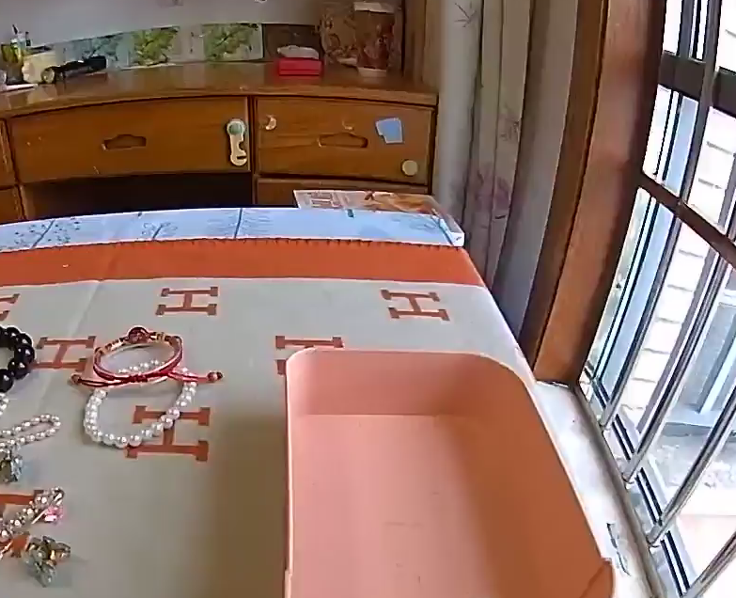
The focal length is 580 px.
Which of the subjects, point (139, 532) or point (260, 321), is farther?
point (260, 321)

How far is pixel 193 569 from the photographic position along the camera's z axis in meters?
0.23

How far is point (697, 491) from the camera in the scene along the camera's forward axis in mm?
635

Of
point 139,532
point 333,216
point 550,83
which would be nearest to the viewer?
point 139,532

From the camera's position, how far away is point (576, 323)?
3.140 feet

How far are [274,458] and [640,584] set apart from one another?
62.0 centimetres

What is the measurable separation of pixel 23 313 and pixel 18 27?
1399mm

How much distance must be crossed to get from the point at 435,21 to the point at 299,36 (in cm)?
55.7

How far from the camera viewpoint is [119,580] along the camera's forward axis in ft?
0.70

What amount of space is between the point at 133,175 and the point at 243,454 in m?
0.93

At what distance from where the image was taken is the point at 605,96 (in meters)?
0.77

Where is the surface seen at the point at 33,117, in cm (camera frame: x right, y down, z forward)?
(-62.9, -40.6, 98.0)

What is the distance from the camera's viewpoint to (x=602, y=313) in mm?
928

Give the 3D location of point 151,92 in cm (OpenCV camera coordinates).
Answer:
(-37.8, -41.2, 99.6)

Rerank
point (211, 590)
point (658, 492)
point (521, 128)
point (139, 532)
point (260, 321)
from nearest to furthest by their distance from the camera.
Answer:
point (211, 590) → point (139, 532) → point (260, 321) → point (658, 492) → point (521, 128)

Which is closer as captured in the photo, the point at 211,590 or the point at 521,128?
the point at 211,590

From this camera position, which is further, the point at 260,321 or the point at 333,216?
the point at 333,216

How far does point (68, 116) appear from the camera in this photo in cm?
99.1

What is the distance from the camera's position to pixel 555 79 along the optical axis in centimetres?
88.9

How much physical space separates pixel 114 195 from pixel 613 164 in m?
0.95

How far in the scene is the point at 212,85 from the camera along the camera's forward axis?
102.9cm

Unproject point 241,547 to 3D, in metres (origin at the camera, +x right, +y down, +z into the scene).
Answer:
(-0.056, 0.114, 0.241)

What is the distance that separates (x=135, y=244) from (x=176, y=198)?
2.140 ft
